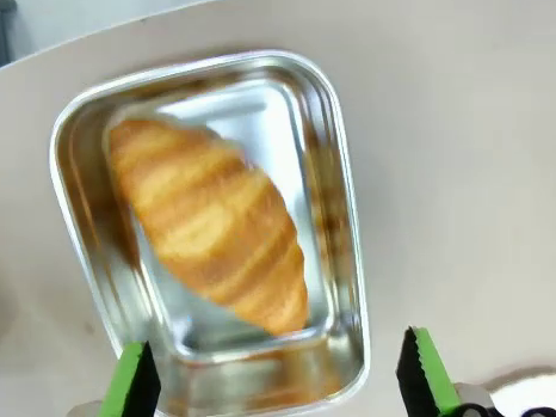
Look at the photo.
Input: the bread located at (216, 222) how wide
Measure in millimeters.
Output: 66 mm or so.
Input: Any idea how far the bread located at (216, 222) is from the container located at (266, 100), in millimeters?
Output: I get 72 mm.
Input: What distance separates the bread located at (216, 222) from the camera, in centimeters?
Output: 19.6 cm, roughly.
